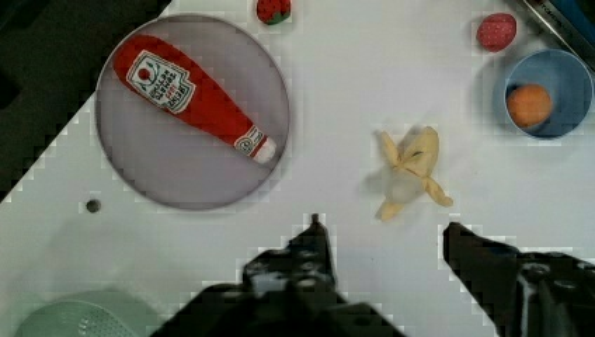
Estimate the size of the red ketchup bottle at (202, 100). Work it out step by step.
Actual span ≈ 21.0 cm
Edges: (120, 48), (275, 147)
Span in pixels = √((275 - 120)² + (147 - 48)²) = 184 px
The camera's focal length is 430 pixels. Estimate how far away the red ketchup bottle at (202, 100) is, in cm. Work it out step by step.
Depth = focal length × actual span / span in pixels = 430 × 21.0 / 184 = 49.1 cm
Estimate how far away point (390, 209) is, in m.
0.555
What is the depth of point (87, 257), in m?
0.552
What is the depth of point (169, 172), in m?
0.557
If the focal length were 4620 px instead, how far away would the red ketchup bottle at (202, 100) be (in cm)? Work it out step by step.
Depth = focal length × actual span / span in pixels = 4620 × 21.0 / 184 = 527.3 cm
